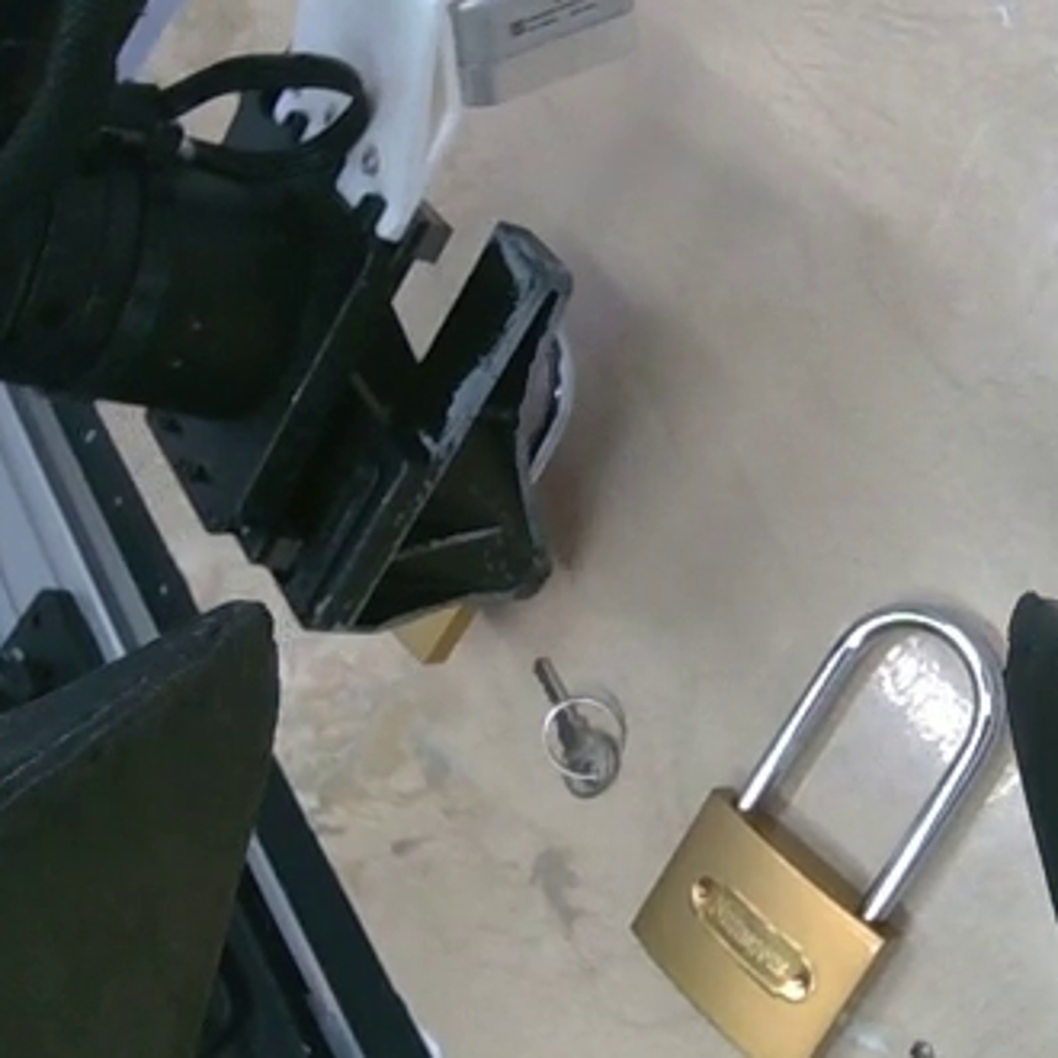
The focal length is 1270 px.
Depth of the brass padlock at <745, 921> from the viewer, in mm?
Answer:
303 mm
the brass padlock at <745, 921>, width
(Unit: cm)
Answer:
4.7 cm
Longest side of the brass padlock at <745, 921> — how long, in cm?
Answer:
11.3 cm
